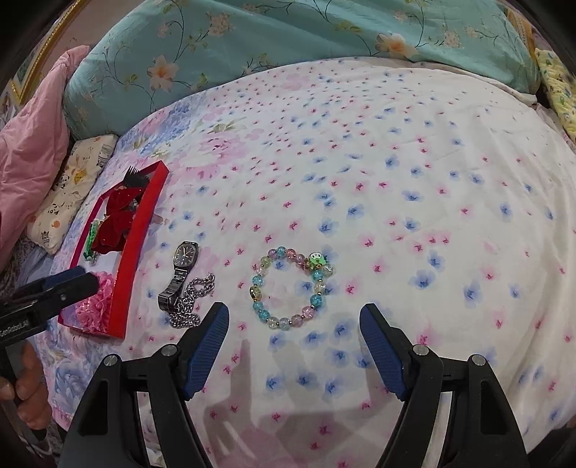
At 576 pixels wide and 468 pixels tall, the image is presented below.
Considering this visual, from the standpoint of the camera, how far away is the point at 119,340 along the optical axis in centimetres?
18.6

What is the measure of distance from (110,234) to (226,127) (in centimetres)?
27.7

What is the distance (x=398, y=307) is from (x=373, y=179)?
119 millimetres

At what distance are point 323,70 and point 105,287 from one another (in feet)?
1.805

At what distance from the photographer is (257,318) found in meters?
0.159

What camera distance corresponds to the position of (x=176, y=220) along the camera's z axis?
26.3cm

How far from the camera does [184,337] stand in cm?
8.2

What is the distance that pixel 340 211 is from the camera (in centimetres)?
18.0

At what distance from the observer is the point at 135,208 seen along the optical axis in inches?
10.11

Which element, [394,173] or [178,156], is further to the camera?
[178,156]

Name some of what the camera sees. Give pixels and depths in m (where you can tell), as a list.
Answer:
- red-rimmed tray (138, 230): 0.249 m
- flowered sheet (432, 215): 0.149 m
- pink blanket (32, 143)
- silver chain (190, 300)
- pastel bead bracelet (289, 288)
- teal floral quilt (288, 36)

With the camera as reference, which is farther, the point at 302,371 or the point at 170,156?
the point at 170,156

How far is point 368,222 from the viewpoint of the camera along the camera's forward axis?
0.541ft

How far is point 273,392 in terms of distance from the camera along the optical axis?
0.121 metres

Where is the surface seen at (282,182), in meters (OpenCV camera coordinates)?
(-0.011, -0.069, 0.233)

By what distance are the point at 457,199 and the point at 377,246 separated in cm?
8.9

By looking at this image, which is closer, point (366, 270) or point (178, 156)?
point (366, 270)

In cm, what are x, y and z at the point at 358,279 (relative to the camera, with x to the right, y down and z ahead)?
(4.4, 2.2, 14.5)
